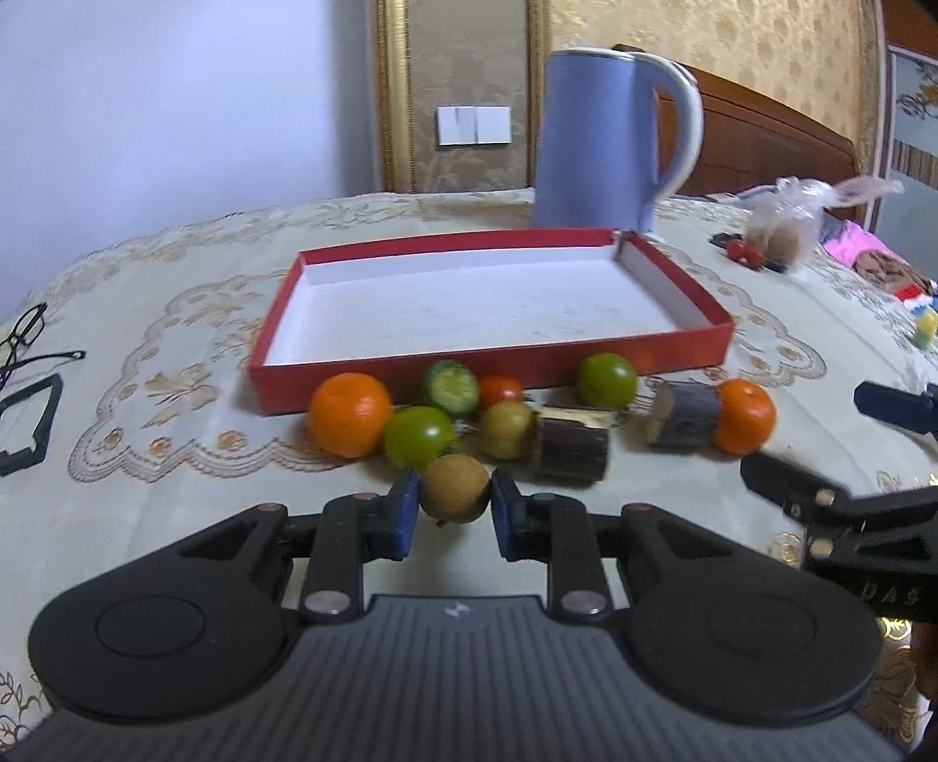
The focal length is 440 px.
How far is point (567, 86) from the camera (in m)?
0.37
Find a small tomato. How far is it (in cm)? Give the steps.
Location: (500, 391)
Endpoints: (480, 393), (522, 393)
Apparent span = 522 - 480 = 42 px
Actual span ≈ 2.1 cm
Depth = focal length * actual span / apparent span = 440 * 2.1 / 42 = 22.0 cm
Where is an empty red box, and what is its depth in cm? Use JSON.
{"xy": [487, 364], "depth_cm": 22.6}
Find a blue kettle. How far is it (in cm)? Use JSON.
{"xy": [592, 135], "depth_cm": 37.8}
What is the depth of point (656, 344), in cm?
23.7
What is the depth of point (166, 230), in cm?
58.7
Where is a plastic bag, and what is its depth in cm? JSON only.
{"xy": [786, 217], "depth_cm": 36.9}
